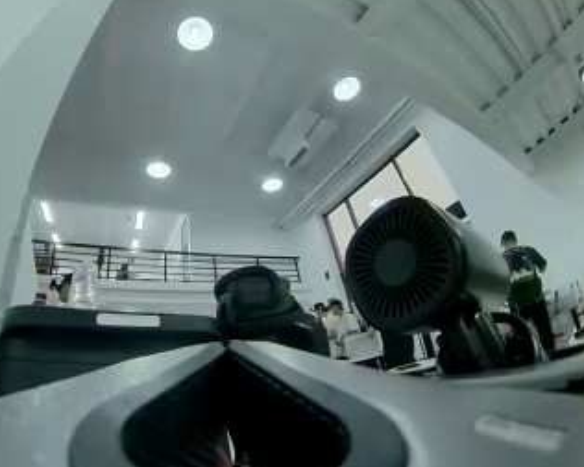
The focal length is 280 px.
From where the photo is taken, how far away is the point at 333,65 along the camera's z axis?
452.8 cm

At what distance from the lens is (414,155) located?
5734 mm

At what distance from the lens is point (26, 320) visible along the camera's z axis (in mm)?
363

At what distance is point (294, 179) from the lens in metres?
6.89

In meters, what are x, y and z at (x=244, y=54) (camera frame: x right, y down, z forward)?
(-0.638, -2.903, 3.967)

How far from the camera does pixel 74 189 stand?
5.04 m

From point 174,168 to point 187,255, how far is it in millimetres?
2013

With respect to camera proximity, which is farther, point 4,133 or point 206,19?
point 206,19

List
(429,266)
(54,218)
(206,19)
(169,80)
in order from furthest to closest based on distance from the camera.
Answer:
1. (54,218)
2. (169,80)
3. (206,19)
4. (429,266)

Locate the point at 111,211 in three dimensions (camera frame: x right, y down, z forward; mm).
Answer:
(-4167, -480, 5596)

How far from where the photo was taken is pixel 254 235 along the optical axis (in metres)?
7.34

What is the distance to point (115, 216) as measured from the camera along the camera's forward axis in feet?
18.47

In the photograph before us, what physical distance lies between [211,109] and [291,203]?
11.812ft

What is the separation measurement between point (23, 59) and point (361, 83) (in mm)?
5627

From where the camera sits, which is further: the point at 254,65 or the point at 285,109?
the point at 285,109

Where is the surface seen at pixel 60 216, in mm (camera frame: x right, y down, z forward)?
(-5103, -297, 4823)

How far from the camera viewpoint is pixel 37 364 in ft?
1.23

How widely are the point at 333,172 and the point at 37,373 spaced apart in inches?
254.68

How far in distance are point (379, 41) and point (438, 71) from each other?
0.78 m

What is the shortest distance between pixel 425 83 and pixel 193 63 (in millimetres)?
3597

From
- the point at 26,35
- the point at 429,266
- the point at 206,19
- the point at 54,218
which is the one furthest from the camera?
the point at 54,218

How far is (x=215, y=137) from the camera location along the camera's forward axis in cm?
521.4

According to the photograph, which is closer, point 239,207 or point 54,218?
point 54,218
